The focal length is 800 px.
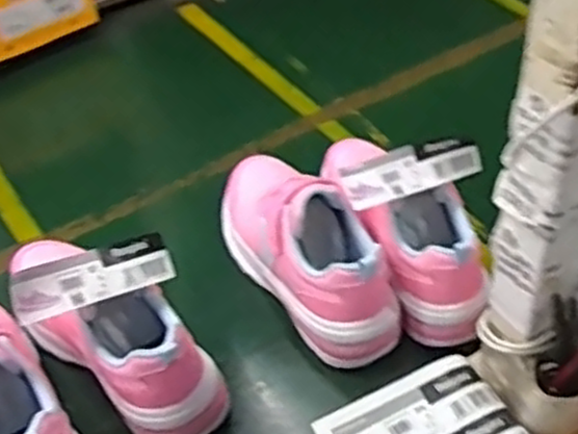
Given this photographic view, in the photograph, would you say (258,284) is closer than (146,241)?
No

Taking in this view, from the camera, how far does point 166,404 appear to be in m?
0.616

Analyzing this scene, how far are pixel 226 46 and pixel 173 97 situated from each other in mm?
101

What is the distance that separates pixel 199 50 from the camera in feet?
3.672

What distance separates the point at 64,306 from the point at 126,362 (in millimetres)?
63

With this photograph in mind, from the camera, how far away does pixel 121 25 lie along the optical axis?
1.121 metres

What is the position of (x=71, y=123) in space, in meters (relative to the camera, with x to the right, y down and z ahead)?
(-0.293, -0.125, 1.100)

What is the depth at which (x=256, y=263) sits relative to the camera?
768 millimetres

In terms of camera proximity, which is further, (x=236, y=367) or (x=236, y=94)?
(x=236, y=94)

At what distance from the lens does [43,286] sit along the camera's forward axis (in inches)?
23.53

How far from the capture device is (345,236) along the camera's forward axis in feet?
2.332

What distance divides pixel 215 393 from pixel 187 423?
3.2cm

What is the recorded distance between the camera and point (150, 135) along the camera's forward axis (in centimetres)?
110.0

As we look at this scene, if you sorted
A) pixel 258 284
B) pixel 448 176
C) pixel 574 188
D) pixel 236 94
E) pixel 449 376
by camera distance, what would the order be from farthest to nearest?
1. pixel 236 94
2. pixel 258 284
3. pixel 448 176
4. pixel 449 376
5. pixel 574 188

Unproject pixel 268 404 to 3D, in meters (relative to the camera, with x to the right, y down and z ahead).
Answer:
(-0.017, 0.161, 0.683)

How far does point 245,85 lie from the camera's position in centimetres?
109.6

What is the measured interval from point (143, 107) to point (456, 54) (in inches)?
16.61

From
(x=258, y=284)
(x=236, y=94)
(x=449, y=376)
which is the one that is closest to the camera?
(x=449, y=376)

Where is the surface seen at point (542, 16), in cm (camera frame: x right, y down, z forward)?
(13.2, -10.4, 42.2)

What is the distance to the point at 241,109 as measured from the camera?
42.64 inches

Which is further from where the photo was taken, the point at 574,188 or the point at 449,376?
the point at 449,376

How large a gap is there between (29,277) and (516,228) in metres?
0.349

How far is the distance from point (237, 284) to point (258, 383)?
0.368 ft
